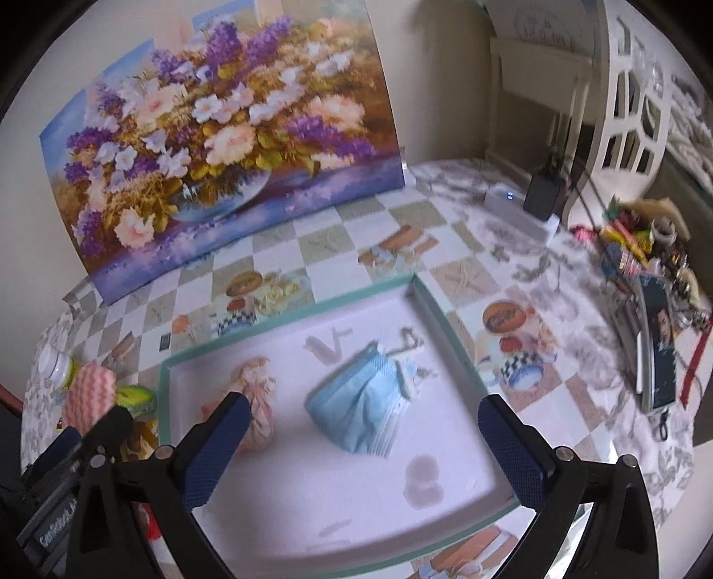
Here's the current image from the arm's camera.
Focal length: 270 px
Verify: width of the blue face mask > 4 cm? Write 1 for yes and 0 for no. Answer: 1
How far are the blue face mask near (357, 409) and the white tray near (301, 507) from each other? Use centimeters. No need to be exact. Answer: 10
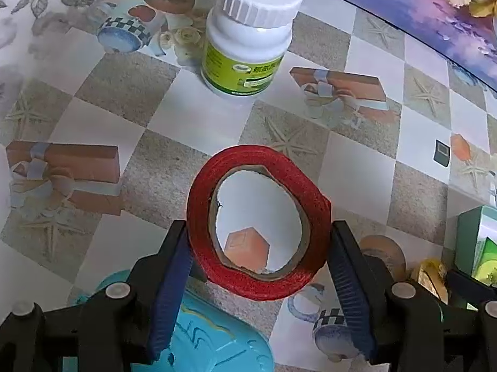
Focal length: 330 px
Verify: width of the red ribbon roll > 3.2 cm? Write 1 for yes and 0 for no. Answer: 1
